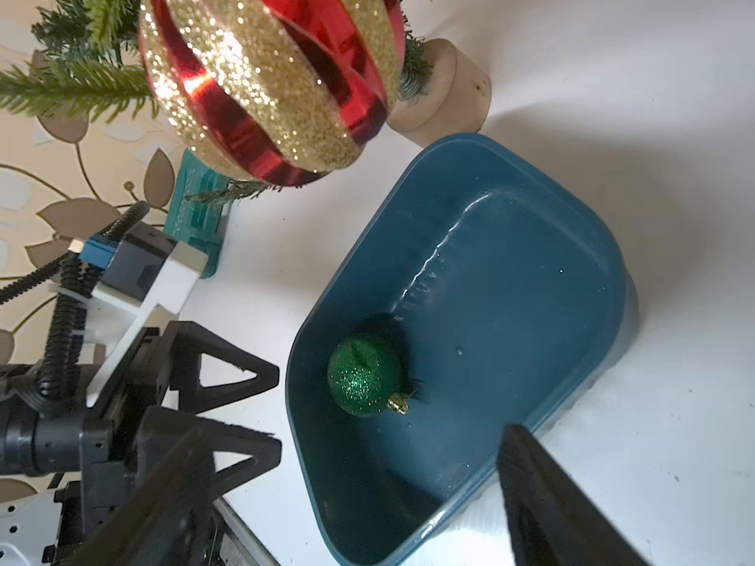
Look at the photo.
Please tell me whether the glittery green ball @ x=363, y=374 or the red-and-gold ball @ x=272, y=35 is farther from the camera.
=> The glittery green ball.
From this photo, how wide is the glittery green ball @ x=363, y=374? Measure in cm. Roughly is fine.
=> About 5 cm.
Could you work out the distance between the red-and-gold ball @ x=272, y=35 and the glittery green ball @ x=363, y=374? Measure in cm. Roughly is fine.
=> Best guess: 26 cm.
